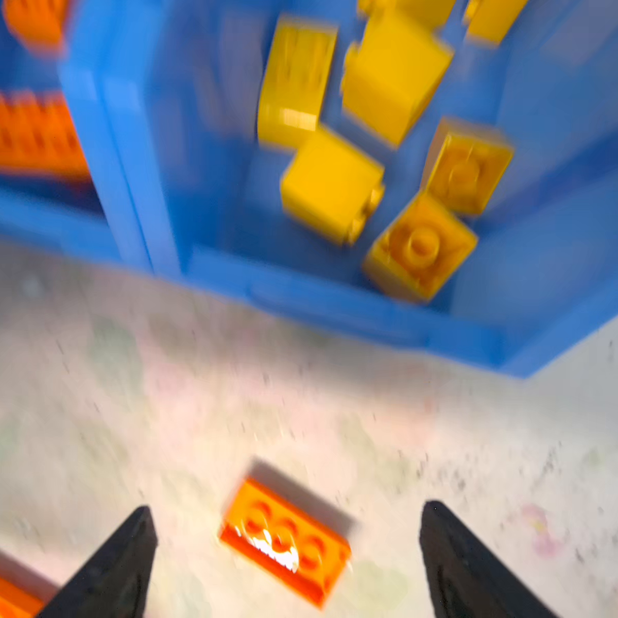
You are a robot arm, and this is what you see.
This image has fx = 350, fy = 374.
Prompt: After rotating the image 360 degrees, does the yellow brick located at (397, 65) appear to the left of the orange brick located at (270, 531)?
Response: no

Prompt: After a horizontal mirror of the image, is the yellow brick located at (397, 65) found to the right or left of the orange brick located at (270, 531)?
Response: left

